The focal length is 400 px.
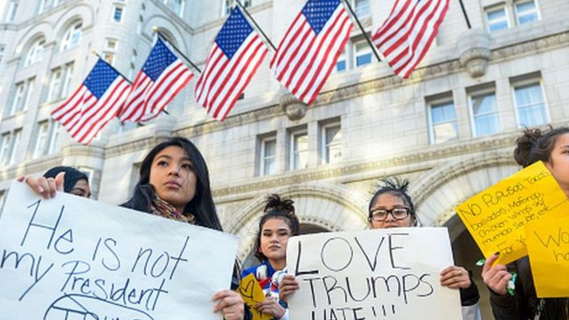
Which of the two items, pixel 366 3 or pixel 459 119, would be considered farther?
pixel 366 3

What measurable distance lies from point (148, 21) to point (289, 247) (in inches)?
963

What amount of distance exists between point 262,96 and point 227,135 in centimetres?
201

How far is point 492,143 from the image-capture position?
34.5 feet

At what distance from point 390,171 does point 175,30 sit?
60.7 ft

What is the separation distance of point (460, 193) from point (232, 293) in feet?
31.9

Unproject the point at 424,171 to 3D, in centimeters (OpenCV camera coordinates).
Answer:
(408, 34, 1130)

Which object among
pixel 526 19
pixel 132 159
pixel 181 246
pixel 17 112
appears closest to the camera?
pixel 181 246

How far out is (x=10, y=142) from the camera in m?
24.2

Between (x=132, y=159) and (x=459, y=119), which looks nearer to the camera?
(x=459, y=119)

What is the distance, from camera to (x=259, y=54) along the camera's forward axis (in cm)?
1164

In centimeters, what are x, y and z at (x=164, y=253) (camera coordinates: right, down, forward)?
(-73, 57, 246)

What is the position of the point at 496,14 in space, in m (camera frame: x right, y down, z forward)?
(8.06, -5.52, 14.73)

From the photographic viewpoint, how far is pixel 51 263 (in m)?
2.22

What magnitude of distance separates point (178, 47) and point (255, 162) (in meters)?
13.5

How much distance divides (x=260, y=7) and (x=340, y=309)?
2191 centimetres

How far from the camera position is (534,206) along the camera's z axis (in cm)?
249

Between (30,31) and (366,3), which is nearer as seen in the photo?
(366,3)

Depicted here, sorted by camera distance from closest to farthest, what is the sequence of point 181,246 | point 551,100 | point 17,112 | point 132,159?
point 181,246
point 551,100
point 132,159
point 17,112

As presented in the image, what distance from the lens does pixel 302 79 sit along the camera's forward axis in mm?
10679

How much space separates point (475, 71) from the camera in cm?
1148

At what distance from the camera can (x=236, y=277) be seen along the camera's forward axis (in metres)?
2.84

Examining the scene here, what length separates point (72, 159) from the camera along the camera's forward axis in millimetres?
18108
